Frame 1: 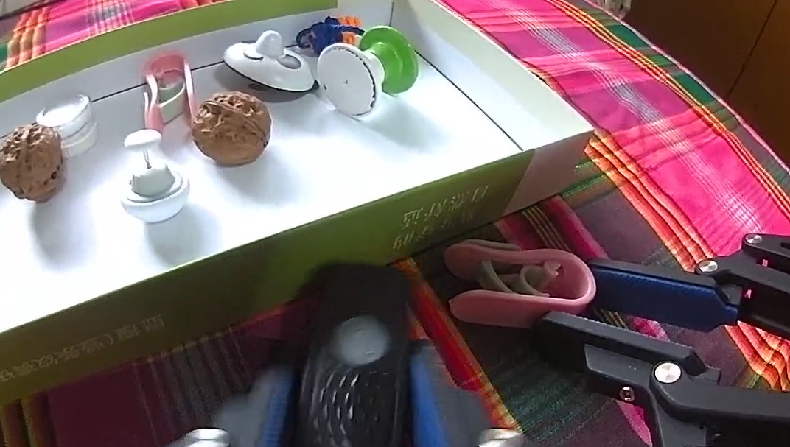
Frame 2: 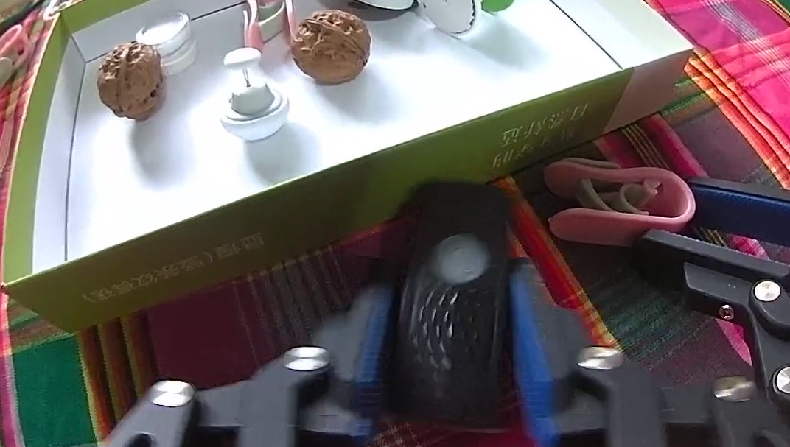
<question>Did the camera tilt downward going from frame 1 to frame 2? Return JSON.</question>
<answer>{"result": "yes"}</answer>
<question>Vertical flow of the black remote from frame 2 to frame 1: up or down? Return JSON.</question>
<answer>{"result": "down"}</answer>
